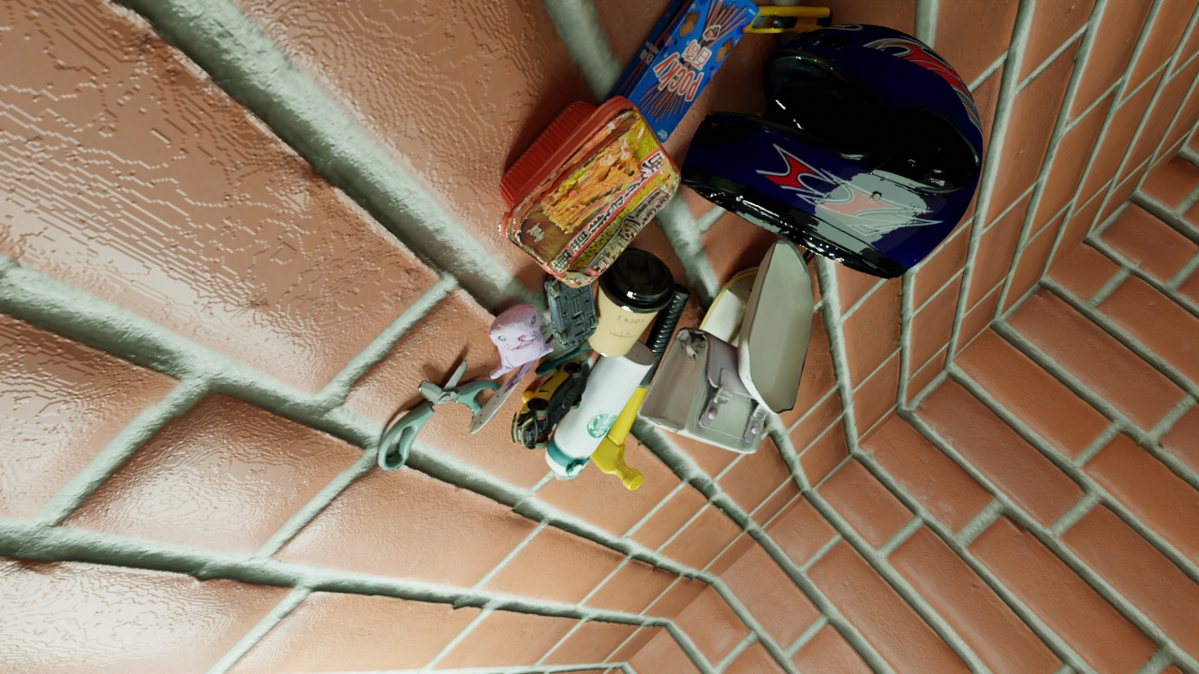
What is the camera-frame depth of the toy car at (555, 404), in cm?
111.1
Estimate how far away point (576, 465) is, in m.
1.335
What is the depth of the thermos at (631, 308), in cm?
103.4
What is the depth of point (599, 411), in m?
1.165
